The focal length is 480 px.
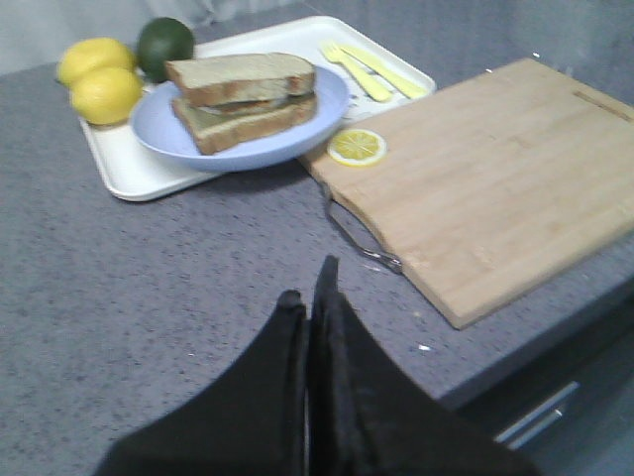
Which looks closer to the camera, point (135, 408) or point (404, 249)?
point (135, 408)

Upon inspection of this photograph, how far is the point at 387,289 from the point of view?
36.7 cm

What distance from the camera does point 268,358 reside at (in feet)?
0.287

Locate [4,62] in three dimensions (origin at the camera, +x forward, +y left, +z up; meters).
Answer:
(0.645, 0.413, 0.201)

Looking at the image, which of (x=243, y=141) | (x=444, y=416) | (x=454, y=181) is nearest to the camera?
(x=444, y=416)

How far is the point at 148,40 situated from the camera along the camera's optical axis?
0.573 metres

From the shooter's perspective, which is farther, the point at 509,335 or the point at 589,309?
the point at 589,309

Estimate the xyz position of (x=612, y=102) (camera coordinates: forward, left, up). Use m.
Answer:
(0.513, -0.309, 0.119)

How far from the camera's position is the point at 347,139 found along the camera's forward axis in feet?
1.571

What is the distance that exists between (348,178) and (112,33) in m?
0.463

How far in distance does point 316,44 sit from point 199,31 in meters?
0.189

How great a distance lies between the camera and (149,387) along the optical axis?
31.8 cm

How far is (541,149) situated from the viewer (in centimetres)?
45.9

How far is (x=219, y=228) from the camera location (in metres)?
0.424

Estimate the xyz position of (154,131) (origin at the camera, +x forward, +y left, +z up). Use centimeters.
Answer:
(49.7, 16.7, 8.6)

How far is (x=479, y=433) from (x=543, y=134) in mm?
471

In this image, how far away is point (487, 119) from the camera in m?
0.501

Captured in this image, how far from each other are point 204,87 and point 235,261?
161 mm

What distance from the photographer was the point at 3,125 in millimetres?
561

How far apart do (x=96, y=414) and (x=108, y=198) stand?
0.216m

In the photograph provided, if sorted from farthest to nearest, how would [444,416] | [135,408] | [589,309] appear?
[589,309]
[135,408]
[444,416]

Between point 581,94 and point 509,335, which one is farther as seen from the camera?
point 581,94

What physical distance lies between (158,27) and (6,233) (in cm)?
29.3
